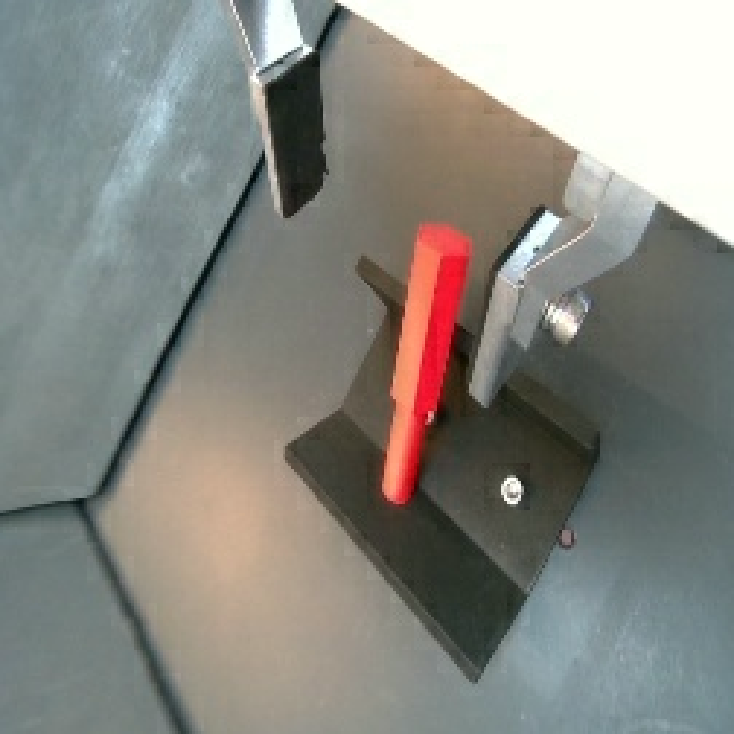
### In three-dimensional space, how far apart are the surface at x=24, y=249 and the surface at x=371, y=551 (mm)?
The distance is about 291 mm.

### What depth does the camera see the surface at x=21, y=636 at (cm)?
I'd estimate 28.5 cm.

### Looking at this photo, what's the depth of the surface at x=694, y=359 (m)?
About 0.195 m.

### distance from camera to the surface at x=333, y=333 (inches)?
11.0 in, roughly.

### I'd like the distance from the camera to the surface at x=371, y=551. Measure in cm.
Maybe 20.2 cm.

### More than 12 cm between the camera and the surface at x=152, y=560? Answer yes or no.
yes

